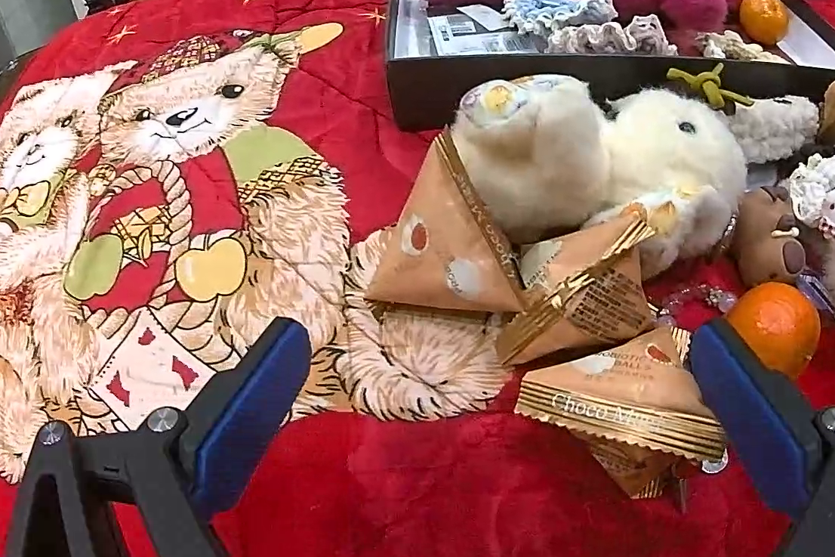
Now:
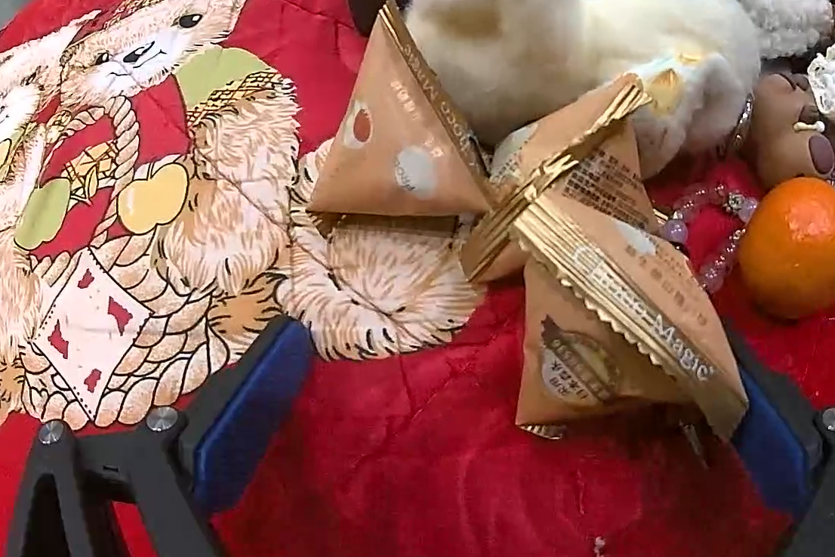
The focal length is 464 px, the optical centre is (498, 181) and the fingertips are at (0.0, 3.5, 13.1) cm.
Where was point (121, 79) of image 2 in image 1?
[166, 142]
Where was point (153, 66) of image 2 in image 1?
[199, 135]
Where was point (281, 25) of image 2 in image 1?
[323, 109]
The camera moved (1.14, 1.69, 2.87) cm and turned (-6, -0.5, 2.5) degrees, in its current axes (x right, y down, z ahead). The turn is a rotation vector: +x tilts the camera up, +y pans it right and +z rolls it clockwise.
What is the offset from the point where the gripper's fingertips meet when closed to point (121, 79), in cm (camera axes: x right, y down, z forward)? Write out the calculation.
Match in image 1: (166, 142)
Lens distortion: too large to triangulate
Depth ≈ 16.9 cm
Right of the camera ≈ -18.7 cm
Down from the camera ≈ -5.0 cm
Offset = (right, down, depth) - fingertips = (-18.7, -5.0, 16.9) - (0.0, 3.5, 13.1) = (-18.7, -8.5, 3.8) cm
Between the fingers? no
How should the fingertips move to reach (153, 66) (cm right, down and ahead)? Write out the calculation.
Match in image 1: (199, 135)
Lens distortion: too large to triangulate
Depth ≈ 17.3 cm
Right of the camera ≈ -16.6 cm
Down from the camera ≈ -5.5 cm
Offset = (right, down, depth) - fingertips = (-16.6, -5.5, 17.3) - (0.0, 3.5, 13.1) = (-16.6, -9.0, 4.2) cm
Between the fingers? no
